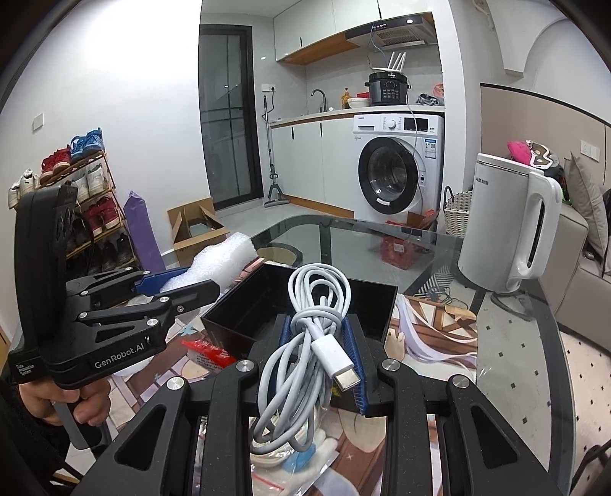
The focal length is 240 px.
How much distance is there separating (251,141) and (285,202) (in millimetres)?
774

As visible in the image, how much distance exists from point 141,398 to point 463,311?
0.451m

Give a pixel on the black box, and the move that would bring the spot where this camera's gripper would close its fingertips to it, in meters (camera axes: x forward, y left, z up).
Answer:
[237, 321], offset (0.137, 0.097, -0.032)

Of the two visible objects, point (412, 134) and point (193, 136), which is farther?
point (193, 136)

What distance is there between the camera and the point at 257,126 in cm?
207.0

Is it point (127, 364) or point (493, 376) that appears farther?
point (493, 376)

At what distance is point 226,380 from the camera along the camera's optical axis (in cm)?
6.9

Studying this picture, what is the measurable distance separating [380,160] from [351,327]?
1494 mm

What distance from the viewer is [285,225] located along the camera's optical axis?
0.670 metres

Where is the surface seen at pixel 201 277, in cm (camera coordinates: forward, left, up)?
(17.1, 9.2, -1.1)

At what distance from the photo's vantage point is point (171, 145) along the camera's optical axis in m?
1.143

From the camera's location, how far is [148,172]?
1110mm

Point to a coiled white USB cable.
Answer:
(306, 336)

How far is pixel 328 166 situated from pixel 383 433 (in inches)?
74.78

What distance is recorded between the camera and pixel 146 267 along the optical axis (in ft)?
3.487

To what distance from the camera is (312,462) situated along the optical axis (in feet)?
0.434

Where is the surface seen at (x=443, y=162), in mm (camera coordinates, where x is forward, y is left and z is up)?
(1091, -713, 572)

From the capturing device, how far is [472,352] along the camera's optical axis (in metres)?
0.229

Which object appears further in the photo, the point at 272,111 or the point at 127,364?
the point at 272,111
